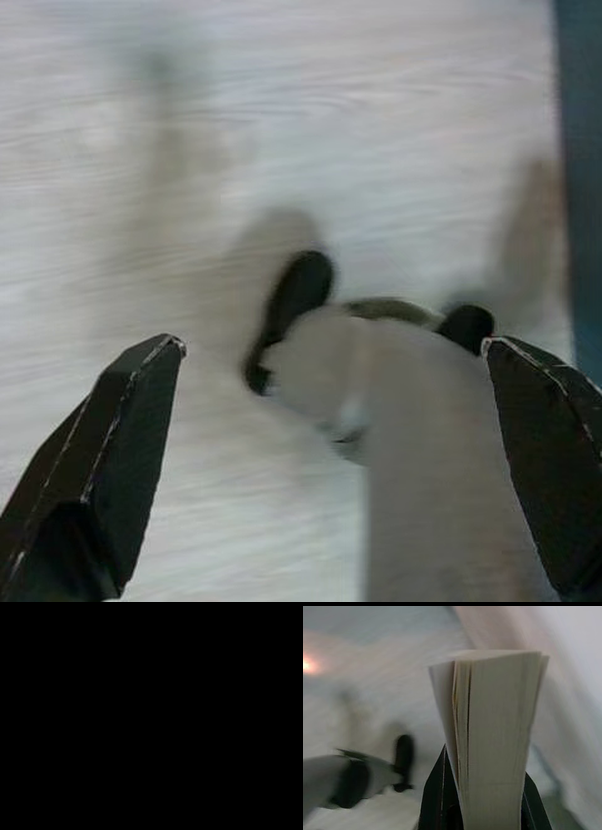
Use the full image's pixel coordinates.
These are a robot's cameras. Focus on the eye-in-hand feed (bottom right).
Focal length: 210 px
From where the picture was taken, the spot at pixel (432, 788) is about 72 mm away.
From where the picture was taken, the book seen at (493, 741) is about 62 mm away.
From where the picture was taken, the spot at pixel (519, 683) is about 57 mm away.
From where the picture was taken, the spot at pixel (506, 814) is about 66 mm away.
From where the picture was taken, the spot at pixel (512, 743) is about 62 mm away.
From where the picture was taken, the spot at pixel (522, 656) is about 56 mm away.
